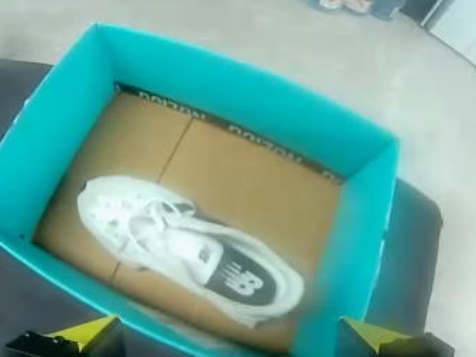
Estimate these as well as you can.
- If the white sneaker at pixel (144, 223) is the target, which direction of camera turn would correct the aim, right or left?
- left
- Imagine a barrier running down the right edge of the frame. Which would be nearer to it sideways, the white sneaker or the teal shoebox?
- the teal shoebox
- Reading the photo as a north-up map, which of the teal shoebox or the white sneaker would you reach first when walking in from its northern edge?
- the teal shoebox
